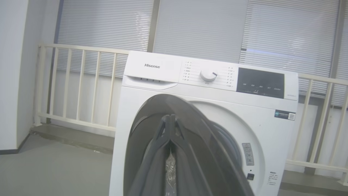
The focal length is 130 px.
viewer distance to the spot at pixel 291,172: 118 centimetres
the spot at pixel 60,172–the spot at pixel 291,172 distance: 190 centimetres
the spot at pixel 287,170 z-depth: 120 centimetres
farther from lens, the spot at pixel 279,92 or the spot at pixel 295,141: The spot at pixel 295,141
